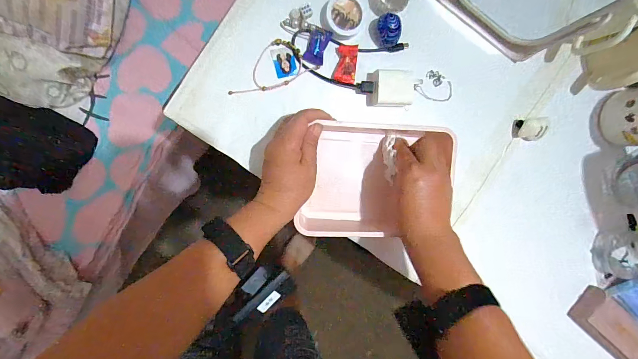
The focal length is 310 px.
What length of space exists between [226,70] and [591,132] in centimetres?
55.9

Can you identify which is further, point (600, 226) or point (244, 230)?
point (600, 226)

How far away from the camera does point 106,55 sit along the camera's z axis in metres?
0.601

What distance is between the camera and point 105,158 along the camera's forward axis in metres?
0.672

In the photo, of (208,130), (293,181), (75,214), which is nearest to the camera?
(293,181)

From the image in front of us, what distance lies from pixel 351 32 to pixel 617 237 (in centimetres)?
52.8

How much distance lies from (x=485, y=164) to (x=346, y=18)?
29.1cm

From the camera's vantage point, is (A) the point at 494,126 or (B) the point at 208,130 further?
(A) the point at 494,126

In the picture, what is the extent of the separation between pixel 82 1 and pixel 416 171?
1.937 ft

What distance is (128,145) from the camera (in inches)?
26.75

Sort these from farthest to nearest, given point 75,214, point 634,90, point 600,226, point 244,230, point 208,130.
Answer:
point 75,214
point 600,226
point 634,90
point 208,130
point 244,230

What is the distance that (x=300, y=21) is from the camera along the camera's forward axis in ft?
1.279

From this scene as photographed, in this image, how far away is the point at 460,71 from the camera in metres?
0.435

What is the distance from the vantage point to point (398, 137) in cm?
42.3

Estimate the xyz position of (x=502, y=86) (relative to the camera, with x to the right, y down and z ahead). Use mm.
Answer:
(273, -139, 457)

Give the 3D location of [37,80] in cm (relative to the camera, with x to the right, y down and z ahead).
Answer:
(-53.0, -18.5, 57.5)

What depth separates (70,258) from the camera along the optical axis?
0.657 metres

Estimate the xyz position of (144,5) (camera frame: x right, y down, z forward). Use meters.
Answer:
(-0.354, -0.352, 0.619)

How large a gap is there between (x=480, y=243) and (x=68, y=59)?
33.50 inches

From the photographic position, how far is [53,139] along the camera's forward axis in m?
0.647

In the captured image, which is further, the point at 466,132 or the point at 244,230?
the point at 466,132

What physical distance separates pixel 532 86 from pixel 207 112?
1.581 feet

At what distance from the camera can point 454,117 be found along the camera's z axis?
0.448 meters
